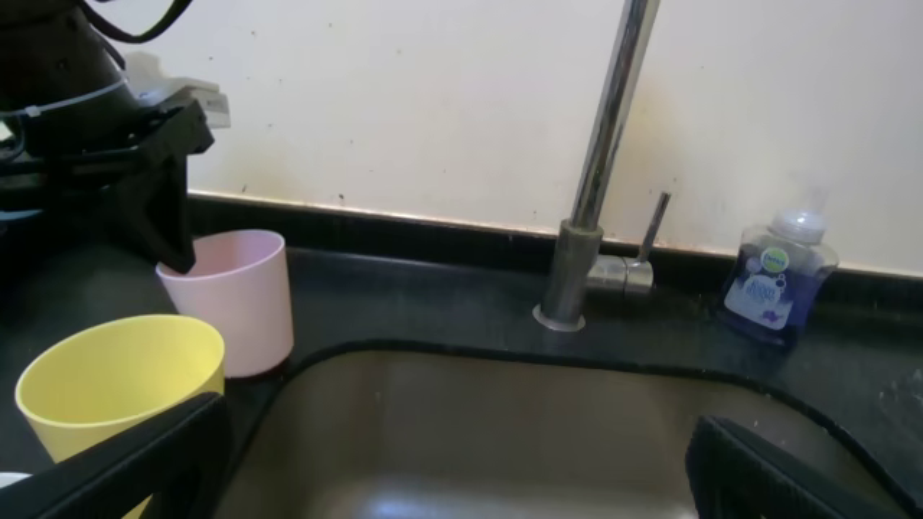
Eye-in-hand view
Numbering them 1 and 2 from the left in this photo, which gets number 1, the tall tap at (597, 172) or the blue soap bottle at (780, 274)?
The tall tap
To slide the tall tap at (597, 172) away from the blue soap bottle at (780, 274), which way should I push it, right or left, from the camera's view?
Left
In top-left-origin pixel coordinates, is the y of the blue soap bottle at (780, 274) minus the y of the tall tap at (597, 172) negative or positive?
Positive
